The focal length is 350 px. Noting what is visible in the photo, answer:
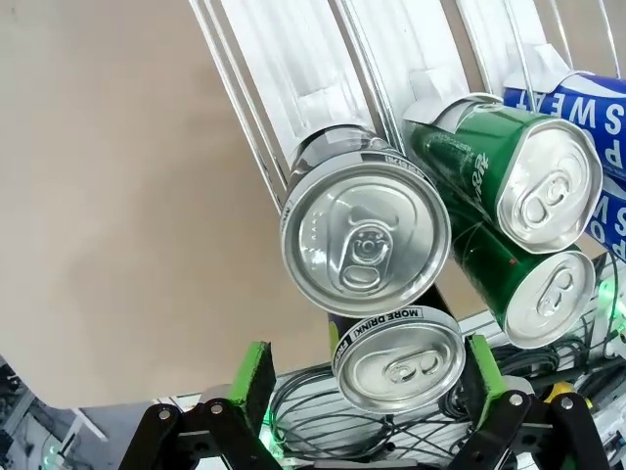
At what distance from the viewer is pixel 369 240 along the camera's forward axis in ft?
0.352

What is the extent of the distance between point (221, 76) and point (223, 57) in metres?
0.014

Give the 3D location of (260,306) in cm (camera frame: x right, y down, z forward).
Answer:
(-4.3, 5.8, 29.5)

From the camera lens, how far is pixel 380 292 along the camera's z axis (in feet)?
0.382

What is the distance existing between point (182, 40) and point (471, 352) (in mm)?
248

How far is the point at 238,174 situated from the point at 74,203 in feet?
0.490

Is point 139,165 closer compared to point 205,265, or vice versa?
point 139,165

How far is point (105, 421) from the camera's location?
1.805 metres

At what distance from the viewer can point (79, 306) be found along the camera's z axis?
0.980ft

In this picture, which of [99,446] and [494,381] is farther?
[99,446]

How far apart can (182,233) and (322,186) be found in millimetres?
194

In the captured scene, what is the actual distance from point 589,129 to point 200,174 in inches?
9.70

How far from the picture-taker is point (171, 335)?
1.017 ft

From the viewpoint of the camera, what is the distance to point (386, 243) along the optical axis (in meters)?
0.107

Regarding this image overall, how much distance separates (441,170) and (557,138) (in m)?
0.073

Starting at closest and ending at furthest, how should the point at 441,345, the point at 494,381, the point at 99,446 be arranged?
1. the point at 494,381
2. the point at 441,345
3. the point at 99,446

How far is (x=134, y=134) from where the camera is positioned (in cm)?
23.3

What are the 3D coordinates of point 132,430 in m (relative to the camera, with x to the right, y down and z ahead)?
(-1.133, 1.216, 1.821)

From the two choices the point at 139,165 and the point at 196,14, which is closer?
the point at 196,14

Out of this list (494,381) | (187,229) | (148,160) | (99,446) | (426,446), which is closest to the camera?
(494,381)

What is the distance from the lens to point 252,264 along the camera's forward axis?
0.911 feet

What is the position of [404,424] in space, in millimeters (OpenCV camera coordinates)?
(175, 347, 585)

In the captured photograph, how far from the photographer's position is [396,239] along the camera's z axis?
10.8cm
